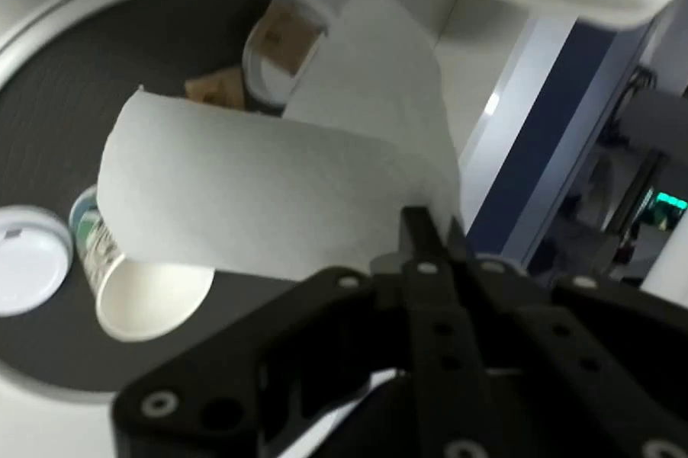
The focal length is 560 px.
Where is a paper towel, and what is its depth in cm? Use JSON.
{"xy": [243, 192], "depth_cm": 17.8}
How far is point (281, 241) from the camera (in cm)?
18.0
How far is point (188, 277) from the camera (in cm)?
44.0
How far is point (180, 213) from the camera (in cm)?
18.1
